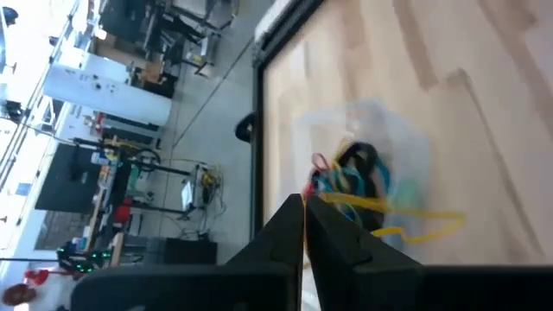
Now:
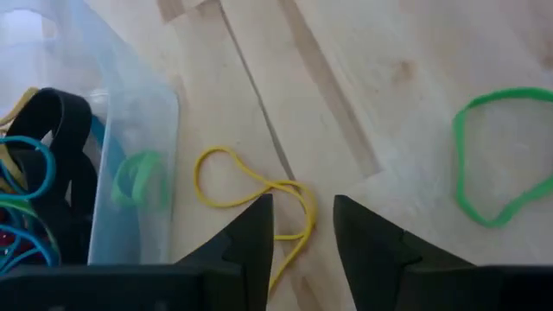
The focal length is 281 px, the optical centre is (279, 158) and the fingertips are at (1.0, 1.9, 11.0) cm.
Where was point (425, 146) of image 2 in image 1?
out of view
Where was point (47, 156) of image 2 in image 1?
[358, 178]
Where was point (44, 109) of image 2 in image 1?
[354, 152]
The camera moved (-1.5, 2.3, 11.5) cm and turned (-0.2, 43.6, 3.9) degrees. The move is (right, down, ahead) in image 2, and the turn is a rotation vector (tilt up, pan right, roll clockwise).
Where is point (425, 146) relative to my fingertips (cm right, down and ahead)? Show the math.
Same point in image 1: out of view, so can't triangulate
Depth ≈ 13.9 cm
Right of the camera = (x − centre x) × depth / focal length = (425 − 279) × 13.9 / 281 = 7.2 cm
Down from the camera = (y − centre y) × depth / focal length = (146 − 158) × 13.9 / 281 = -0.6 cm
From the fingertips = (right, down, depth) − fingertips = (7.2, -0.6, 13.9) − (1.0, 1.9, 11.0) = (6.2, -2.5, 2.9) cm
Would the fingertips close on that exact spot? no
